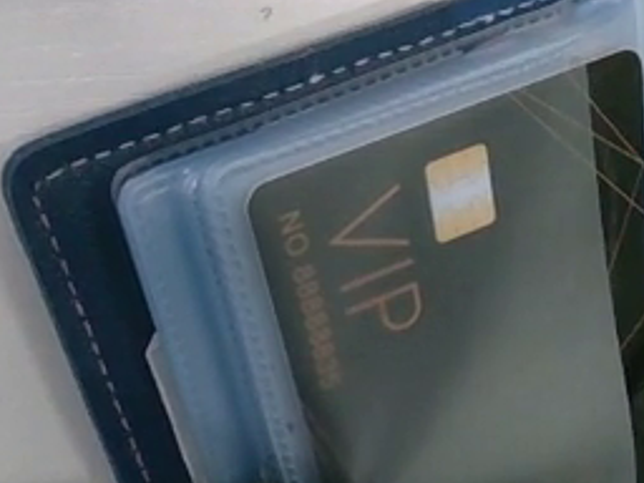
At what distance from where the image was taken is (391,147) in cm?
13.3

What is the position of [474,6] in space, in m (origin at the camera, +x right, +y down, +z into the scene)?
(0.019, -0.029, 0.141)

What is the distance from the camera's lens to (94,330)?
0.131 meters

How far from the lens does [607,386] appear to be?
0.158 meters

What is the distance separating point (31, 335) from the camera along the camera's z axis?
0.132 metres

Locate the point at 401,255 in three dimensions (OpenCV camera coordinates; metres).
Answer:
(0.010, 0.002, 0.138)

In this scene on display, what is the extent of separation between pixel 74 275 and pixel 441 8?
56 millimetres

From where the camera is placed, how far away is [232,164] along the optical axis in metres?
0.127

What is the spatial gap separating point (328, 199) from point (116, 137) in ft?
0.083

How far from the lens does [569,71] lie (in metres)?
0.141

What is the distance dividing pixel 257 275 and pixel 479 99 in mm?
35

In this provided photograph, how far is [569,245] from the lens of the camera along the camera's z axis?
148 mm

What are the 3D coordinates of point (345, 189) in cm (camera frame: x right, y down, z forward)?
(0.3, -0.6, 13.3)

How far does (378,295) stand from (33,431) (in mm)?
47

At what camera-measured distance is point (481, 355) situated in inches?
5.80

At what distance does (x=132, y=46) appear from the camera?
12.7 cm
